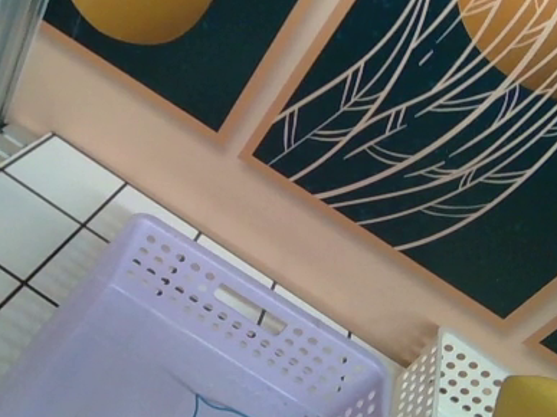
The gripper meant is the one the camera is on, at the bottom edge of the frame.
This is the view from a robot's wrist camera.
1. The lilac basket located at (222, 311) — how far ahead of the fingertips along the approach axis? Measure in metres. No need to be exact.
Close to 0.33 m.
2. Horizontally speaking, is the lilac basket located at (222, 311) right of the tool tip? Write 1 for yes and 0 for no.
1
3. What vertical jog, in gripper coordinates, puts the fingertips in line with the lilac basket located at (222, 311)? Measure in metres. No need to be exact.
Go 0.24 m down.
